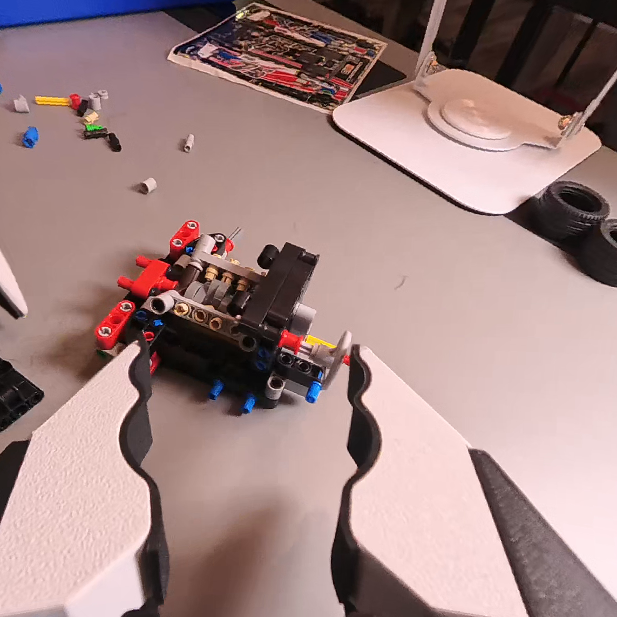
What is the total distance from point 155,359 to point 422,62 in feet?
1.276

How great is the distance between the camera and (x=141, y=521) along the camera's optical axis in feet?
0.215

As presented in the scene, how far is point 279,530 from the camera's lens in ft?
0.509

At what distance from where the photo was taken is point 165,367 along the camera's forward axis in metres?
0.193

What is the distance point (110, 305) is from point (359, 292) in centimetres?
13.7

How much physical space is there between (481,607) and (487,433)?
16.4 centimetres

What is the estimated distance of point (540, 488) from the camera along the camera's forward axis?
196mm

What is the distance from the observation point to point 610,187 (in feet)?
1.365

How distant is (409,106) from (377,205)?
0.522 feet

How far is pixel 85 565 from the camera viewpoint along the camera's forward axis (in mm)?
57

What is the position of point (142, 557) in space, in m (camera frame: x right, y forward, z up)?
(-0.026, 0.060, -0.040)

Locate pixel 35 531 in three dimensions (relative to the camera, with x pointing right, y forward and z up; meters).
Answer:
(-0.045, 0.061, -0.037)

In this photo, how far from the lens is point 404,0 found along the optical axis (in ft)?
5.487

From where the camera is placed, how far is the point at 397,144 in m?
0.385
